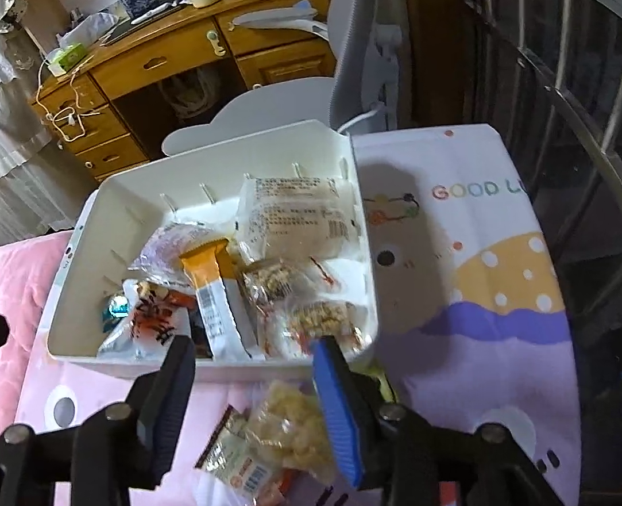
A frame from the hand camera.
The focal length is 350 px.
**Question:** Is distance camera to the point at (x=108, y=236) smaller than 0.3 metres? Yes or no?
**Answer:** No

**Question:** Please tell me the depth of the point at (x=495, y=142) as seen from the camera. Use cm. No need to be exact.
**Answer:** It's roughly 40 centimetres from the lens.

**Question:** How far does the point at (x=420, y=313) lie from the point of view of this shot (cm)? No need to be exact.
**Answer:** Roughly 31 centimetres from the viewpoint.

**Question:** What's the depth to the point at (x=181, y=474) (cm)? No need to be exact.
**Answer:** 27 centimetres from the camera.

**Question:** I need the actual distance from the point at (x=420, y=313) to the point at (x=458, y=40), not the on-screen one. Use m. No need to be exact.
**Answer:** Roughly 0.65 metres.

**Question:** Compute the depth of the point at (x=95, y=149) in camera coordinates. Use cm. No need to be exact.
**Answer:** It's about 120 centimetres away.

